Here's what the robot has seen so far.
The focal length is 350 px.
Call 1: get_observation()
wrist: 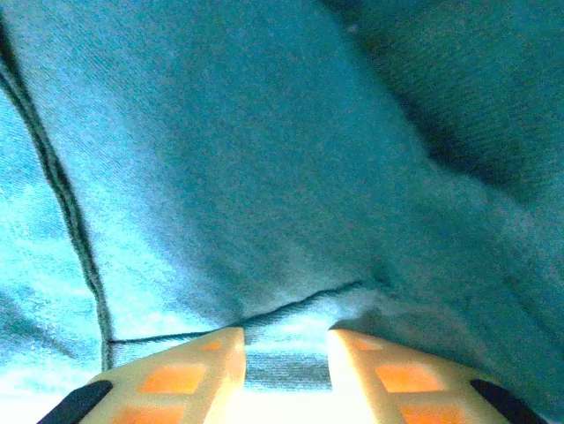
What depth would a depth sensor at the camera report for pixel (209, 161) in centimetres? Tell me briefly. Approximately 6.9 centimetres.
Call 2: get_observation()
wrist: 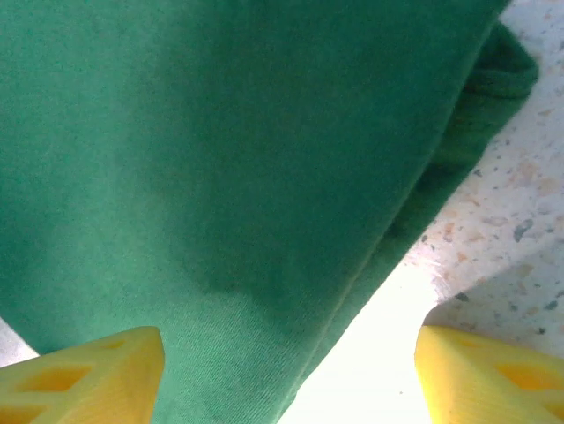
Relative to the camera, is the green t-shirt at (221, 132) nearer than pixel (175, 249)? yes
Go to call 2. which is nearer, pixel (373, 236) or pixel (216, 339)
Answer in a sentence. Pixel (373, 236) is closer to the camera.
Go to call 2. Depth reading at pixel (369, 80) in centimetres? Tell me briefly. Looks like 6.9 centimetres.
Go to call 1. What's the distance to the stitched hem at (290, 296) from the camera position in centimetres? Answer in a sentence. Its depth is about 8.4 centimetres.
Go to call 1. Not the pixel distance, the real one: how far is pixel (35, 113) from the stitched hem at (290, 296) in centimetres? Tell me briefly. roughly 7.3 centimetres
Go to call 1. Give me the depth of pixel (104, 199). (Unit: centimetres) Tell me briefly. 8.3 centimetres or so.
